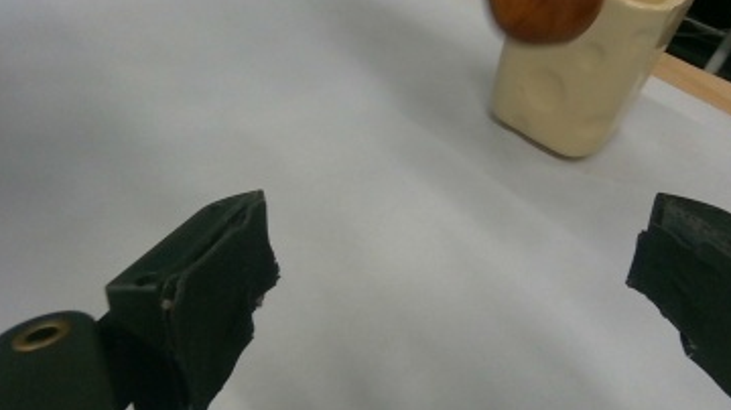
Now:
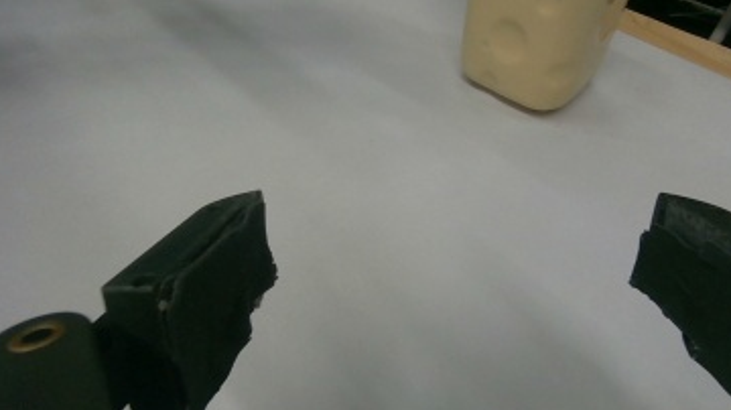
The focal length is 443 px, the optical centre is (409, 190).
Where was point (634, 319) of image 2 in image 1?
[670, 384]
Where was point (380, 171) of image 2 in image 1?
[415, 216]
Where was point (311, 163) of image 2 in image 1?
[346, 205]
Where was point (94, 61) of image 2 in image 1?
[121, 84]
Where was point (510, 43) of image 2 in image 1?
[547, 91]
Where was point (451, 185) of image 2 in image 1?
[486, 234]
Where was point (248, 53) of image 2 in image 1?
[277, 81]
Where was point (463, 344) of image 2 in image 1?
[505, 407]
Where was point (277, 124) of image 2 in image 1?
[309, 161]
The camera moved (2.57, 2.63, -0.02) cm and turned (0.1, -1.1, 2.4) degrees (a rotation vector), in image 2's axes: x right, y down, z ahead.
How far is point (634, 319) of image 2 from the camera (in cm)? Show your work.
Same point in image 1: (670, 384)
Lens distortion: small
Corrected for the turn = (670, 384) rotated by (-0.1, 1.1, -2.4) degrees = (690, 376)
Disparity in y = 376 - 319 = 57 px
Pixels from centre = 376 - 190 = 186 px
Depth = (focal length * move down - pixels from centre * move ahead) / disparity = (443 * 2.63 - 186 * (-0.02)) / 57 = (1165.09 - (-3.72)) / 57 = 1168.81 / 57 = 20.5 cm
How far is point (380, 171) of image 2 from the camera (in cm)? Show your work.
Same point in image 1: (415, 216)
Lens distortion: small
Corrected for the turn = (415, 216) rotated by (-0.1, 1.1, -2.4) degrees = (425, 216)
Disparity in x = 425 - 380 = 45 px
Pixels from centre = 425 - 409 = 16 px
Depth = (focal length * move right - pixels from centre * move ahead) / disparity = (443 * 2.57 - 16 * (-0.02)) / 45 = (1138.51 - (-0.32)) / 45 = 1138.83 / 45 = 25.3 cm
